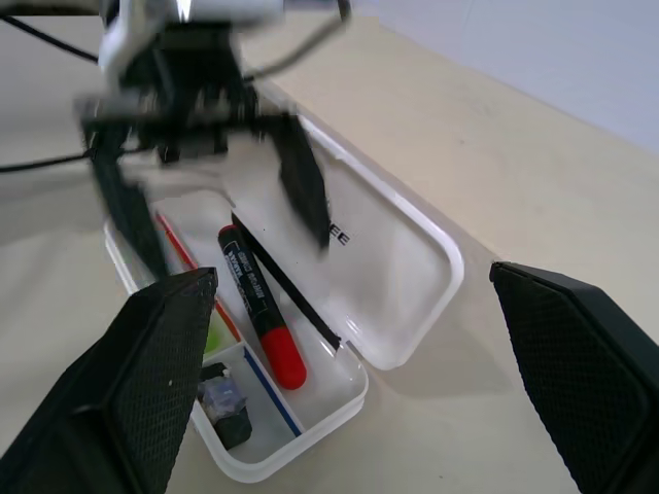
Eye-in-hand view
### How far from the camera would you say the red marker is? Roughly is fine.
10 inches.

### width check, the red marker vs 1.4 inches: is it wider
No.

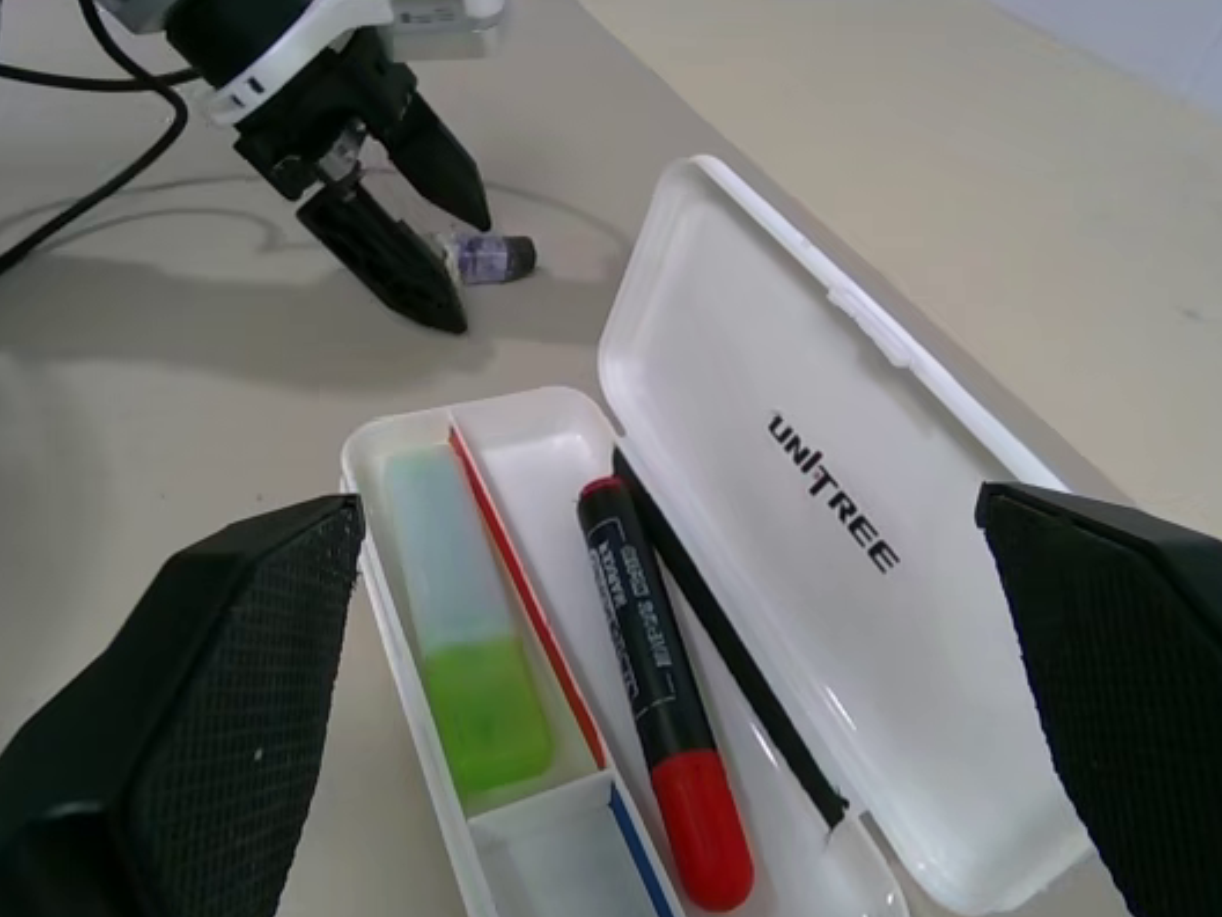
### How far from the camera would you say the pencil case is? Roughly is fine.
10 inches.

